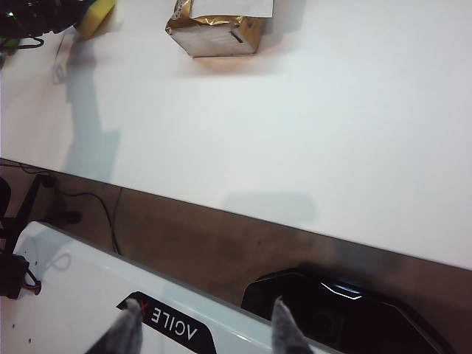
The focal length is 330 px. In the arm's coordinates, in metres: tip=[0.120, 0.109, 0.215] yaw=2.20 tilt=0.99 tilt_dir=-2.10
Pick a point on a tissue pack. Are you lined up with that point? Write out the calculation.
Tissue pack: pixel (218, 29)
Spot straight below the gripper: (434, 295)
Gap right in the picture ≈ -0.110 m
Gap up in the picture ≈ 0.256 m
Picture right, in the arm's axes = (cos(yaw), sin(yaw)) = (cos(2.20), sin(2.20)) = (-0.589, 0.808)
Picture up, in the arm's axes = (-sin(yaw), cos(yaw)) = (-0.808, -0.589)
Move = gap right · picture right + gap up · picture up = -0.110 · (-0.589, 0.808) + 0.256 · (-0.808, -0.589) = (-0.142, -0.240) m
New position = tip + move = (0.120, 0.109) + (-0.142, -0.240) = (-0.022, -0.131) m
Length of the move = √((-0.142)² + (-0.240)²) = 0.279 m
Lined up (within 0.02 m)? 0.279 ≥ 0.02, so no
